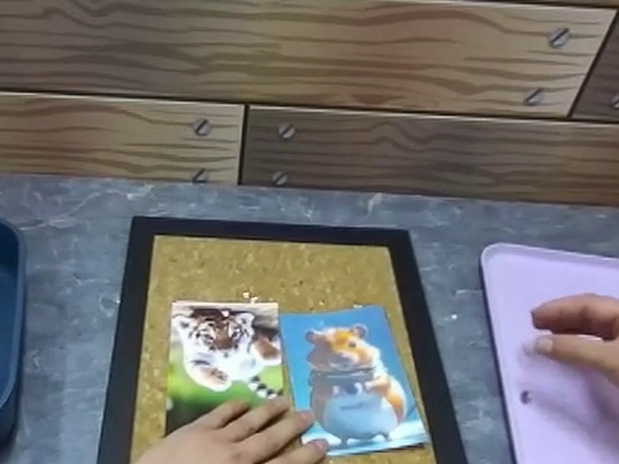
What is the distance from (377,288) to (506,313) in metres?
0.128

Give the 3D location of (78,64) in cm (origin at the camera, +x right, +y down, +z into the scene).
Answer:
(-23.8, -17.3, 70.9)

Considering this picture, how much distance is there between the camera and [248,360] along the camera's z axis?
623 mm

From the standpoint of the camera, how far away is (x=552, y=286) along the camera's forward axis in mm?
757

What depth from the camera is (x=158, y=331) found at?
0.627 m

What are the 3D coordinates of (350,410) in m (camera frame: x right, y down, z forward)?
(0.035, 0.155, 0.601)

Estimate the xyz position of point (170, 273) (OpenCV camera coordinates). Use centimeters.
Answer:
(-13.9, 4.2, 68.5)

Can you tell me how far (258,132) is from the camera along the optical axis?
0.788m

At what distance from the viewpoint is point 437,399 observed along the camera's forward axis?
2.034ft

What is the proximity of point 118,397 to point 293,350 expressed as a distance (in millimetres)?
165

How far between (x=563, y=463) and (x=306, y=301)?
265 millimetres

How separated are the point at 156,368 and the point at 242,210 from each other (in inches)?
9.74

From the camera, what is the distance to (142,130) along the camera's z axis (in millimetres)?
768

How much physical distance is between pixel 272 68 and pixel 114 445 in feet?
1.355

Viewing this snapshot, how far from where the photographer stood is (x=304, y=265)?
0.723 m

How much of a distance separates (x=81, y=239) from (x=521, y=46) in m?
0.494

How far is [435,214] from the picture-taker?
83.8 cm

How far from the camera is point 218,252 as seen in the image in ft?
2.352
